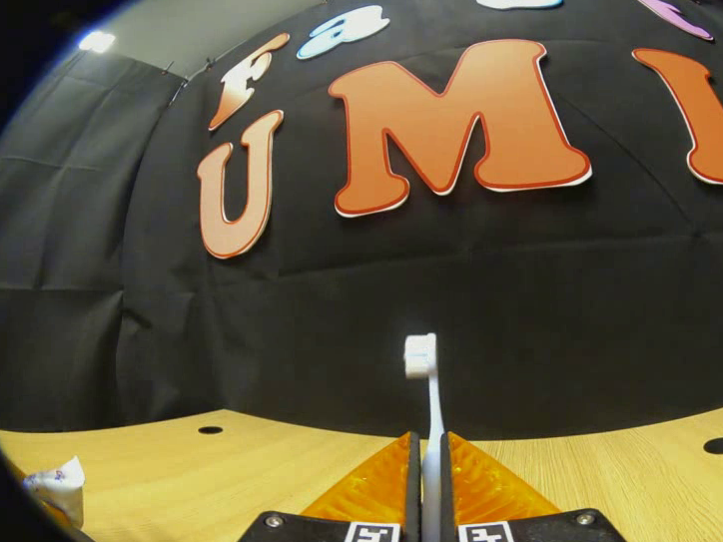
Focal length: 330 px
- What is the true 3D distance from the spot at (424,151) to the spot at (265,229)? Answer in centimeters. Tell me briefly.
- About 32.2 cm, straight-line.
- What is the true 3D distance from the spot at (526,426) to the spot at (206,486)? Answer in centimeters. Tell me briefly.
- About 45.4 cm, straight-line.
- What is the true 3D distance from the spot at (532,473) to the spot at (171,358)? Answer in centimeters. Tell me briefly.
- About 74.2 cm, straight-line.
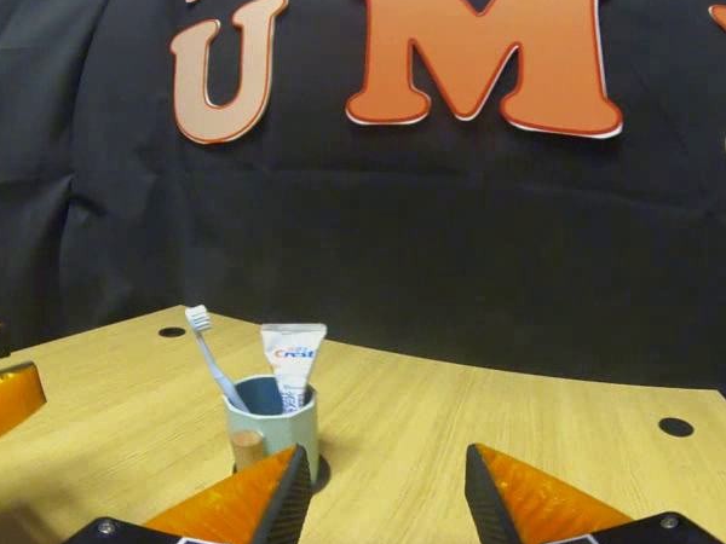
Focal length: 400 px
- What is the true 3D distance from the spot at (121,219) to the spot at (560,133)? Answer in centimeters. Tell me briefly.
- About 74.5 cm, straight-line.
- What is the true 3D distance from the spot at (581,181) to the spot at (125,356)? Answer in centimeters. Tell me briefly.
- About 62.0 cm, straight-line.
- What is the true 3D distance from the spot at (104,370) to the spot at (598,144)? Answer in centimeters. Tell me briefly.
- About 65.3 cm, straight-line.
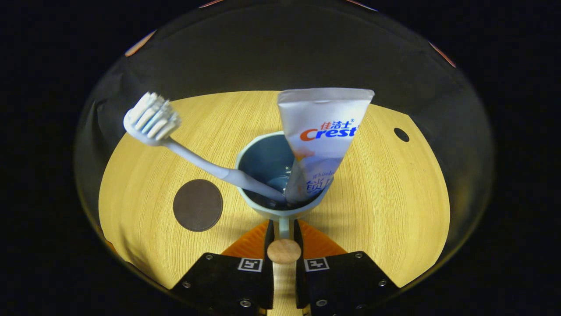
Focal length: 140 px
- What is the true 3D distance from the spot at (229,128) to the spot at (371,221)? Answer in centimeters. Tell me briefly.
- About 32.3 cm, straight-line.
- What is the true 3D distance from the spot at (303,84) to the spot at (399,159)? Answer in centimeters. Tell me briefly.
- About 31.4 cm, straight-line.
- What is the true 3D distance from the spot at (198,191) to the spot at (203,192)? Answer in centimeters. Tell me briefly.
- About 1.0 cm, straight-line.
